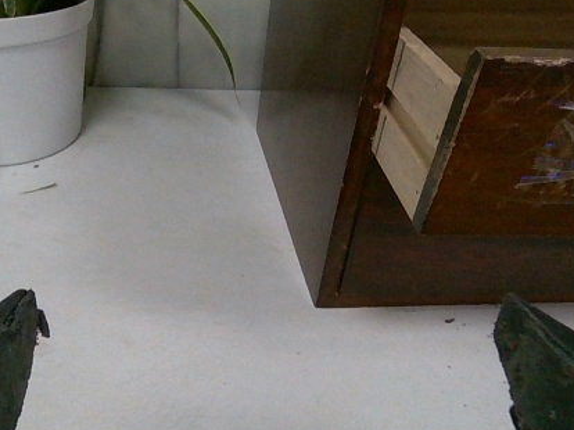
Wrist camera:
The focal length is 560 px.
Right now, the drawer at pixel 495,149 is 131 millimetres from the gripper tips.
